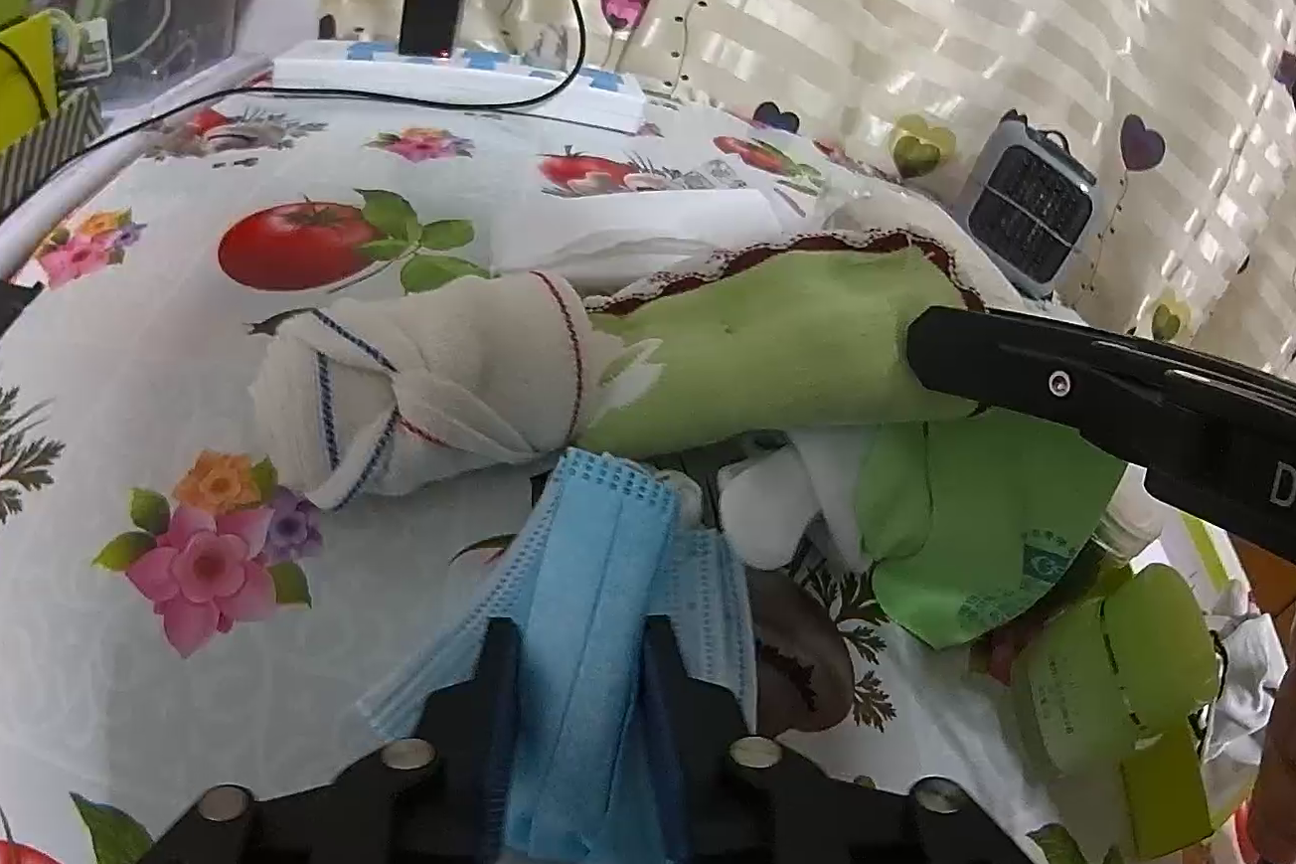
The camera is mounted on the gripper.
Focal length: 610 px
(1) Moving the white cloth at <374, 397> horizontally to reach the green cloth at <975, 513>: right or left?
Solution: Right
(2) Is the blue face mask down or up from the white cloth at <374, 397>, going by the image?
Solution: Down
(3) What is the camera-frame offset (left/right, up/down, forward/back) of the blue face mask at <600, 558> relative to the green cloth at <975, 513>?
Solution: 10.5 centimetres left; 0.5 centimetres down; 3.0 centimetres back
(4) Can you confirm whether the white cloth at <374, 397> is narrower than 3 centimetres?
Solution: No
